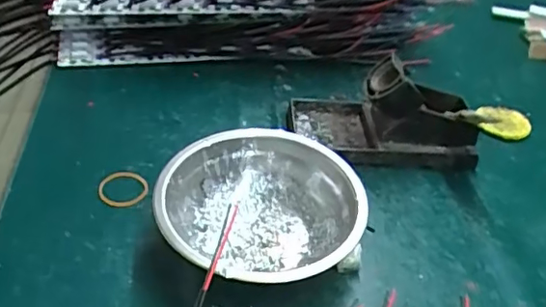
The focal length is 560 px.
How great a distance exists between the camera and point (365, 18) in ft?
1.832

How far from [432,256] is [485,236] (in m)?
0.048

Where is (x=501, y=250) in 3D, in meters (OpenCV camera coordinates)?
(0.156, 0.066, 0.380)

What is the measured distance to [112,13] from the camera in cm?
49.6

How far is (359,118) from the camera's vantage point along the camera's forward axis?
474mm

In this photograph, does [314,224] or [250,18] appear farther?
[250,18]

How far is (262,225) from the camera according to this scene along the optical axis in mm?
373

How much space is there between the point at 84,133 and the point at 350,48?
0.269 m

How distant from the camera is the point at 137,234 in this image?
0.360m

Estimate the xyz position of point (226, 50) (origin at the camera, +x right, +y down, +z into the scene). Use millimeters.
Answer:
(-45, -99, 538)

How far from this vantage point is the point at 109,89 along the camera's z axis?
483 mm

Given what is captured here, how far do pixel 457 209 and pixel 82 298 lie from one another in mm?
264

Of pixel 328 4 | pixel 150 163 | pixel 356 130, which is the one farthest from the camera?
pixel 328 4

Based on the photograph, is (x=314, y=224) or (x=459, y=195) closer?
(x=314, y=224)

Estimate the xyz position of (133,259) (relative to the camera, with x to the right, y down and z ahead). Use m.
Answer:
(-0.086, 0.065, 0.341)

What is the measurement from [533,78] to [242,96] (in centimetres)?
30.7

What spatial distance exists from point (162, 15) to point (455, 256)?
325 millimetres

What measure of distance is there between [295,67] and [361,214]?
23.9 centimetres

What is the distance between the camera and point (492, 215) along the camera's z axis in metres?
0.403

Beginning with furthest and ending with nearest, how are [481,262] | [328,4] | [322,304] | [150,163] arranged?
1. [328,4]
2. [150,163]
3. [481,262]
4. [322,304]

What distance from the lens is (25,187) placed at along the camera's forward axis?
38.4cm

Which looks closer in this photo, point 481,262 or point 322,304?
point 322,304

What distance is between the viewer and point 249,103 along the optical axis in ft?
1.611
